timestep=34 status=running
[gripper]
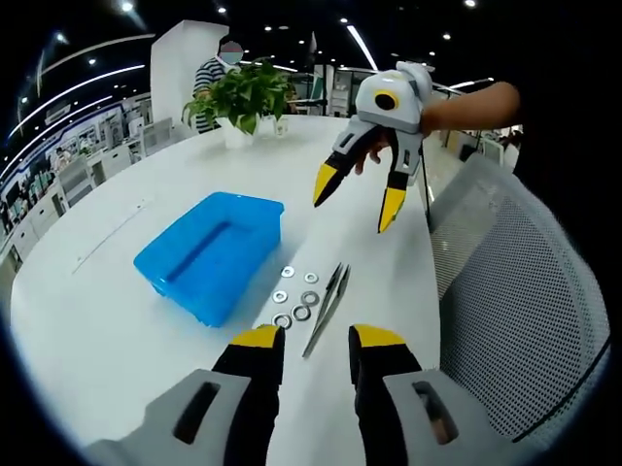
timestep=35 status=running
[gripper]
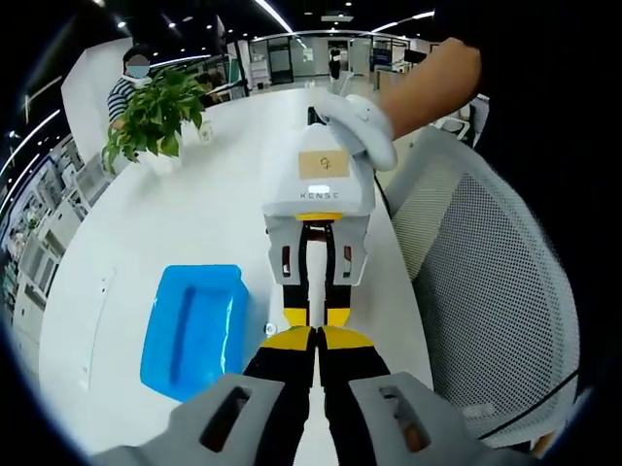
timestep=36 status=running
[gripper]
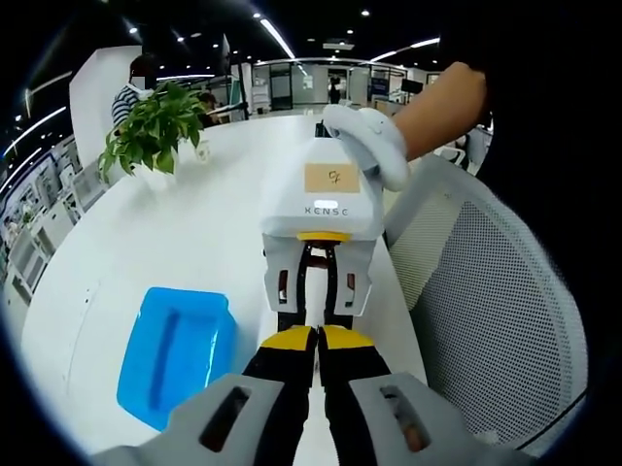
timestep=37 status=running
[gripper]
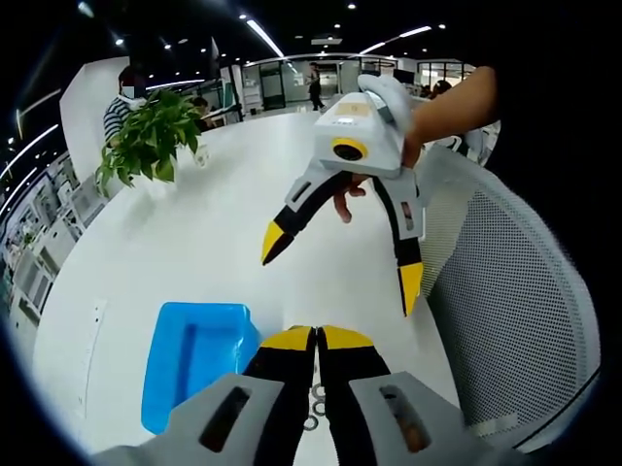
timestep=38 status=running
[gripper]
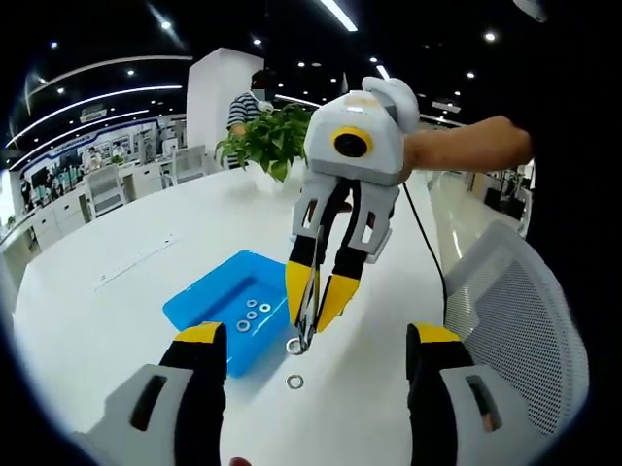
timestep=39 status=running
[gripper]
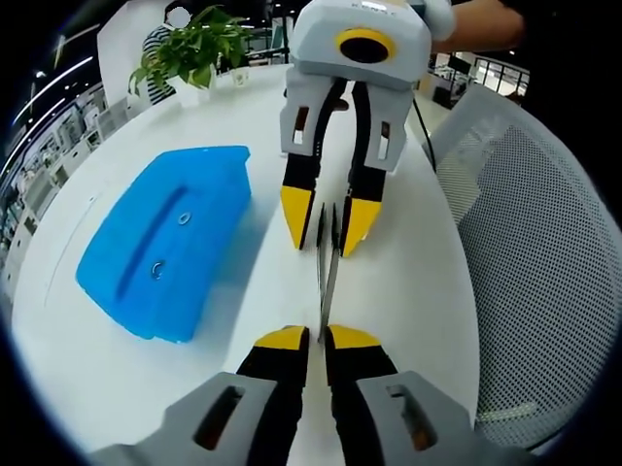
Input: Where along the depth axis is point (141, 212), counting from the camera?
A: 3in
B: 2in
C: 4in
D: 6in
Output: D
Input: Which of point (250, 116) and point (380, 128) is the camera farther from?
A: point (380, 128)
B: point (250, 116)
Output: B
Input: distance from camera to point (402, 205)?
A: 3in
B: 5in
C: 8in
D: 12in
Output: C
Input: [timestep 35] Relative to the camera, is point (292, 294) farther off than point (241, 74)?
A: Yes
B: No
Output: B
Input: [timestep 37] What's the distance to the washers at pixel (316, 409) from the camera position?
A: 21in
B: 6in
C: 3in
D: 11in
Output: B
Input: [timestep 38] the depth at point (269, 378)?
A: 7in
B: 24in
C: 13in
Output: A
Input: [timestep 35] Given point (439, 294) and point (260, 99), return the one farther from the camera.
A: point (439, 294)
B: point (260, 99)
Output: B
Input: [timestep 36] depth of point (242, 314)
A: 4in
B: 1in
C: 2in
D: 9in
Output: D
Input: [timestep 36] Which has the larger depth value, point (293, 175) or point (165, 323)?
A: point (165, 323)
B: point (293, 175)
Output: A
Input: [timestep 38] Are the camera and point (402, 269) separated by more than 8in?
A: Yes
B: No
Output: A
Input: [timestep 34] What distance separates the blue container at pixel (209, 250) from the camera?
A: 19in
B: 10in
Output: B
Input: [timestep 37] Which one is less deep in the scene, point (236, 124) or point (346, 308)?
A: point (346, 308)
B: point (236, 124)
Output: A
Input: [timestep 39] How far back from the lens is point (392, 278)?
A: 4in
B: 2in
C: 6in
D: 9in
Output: C
